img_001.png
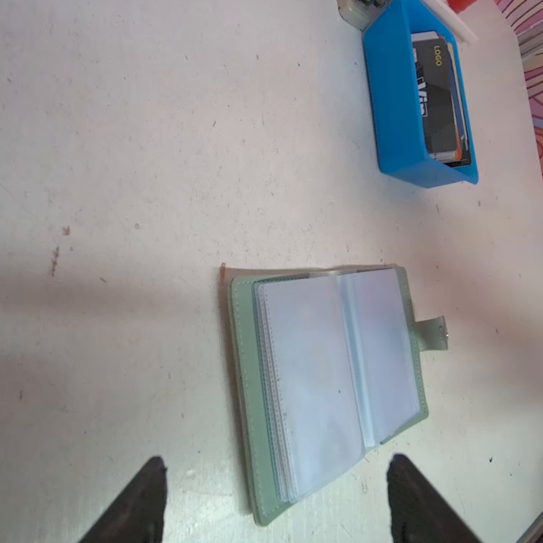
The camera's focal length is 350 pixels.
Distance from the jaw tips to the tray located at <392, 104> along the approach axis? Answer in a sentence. The along-axis distance from the fingertips to the tray located at <392, 104> works out to 22.1 centimetres.
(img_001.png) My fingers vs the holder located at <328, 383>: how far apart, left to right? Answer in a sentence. The sideways correction needed to align the end effector with the holder located at <328, 383> is 2.8 centimetres to the right.
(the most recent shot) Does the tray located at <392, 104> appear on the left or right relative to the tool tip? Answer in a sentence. To reach the tray located at <392, 104>, the hand has to go right.
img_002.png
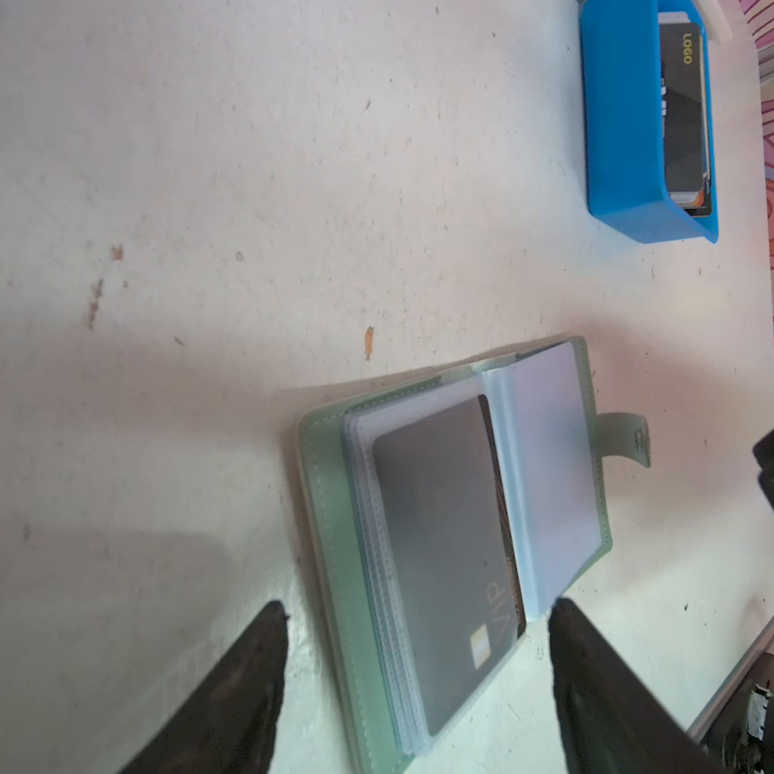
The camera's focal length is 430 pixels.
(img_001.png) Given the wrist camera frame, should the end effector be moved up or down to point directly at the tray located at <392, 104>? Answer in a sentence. To aim directly at the tray located at <392, 104>, the end effector must shift, in its own camera frame, up.
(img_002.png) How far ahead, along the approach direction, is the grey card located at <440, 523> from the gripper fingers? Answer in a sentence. The gripper's remaining advance to be level with the grey card located at <440, 523> is 4.2 centimetres.
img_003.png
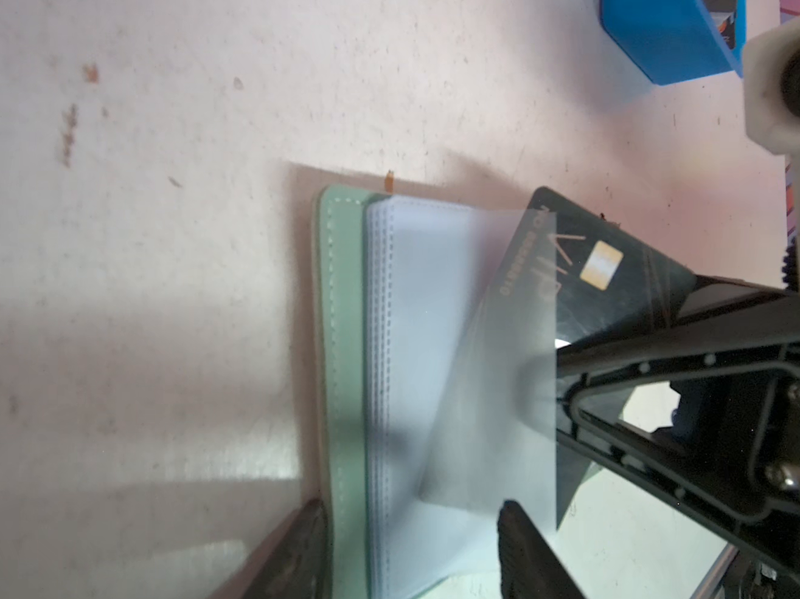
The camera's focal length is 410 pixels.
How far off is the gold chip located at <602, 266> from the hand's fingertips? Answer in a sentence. Measured at the fingertips, my distance to the gold chip located at <602, 266> is 8.2 centimetres.
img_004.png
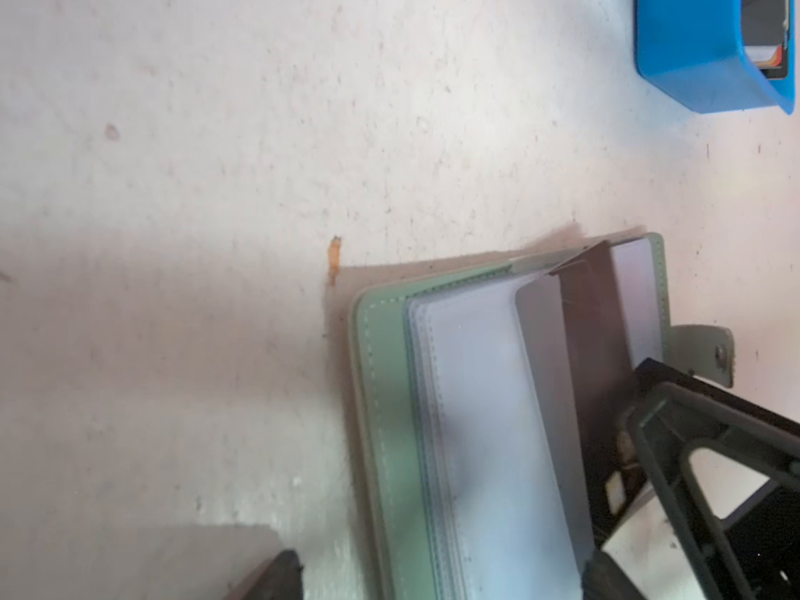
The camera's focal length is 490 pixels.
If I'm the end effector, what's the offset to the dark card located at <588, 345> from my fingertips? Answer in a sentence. Expressed in the hand's own frame, the displacement to the dark card located at <588, 345> is 4.8 centimetres to the right, 0.9 centimetres up and 7.0 centimetres forward.
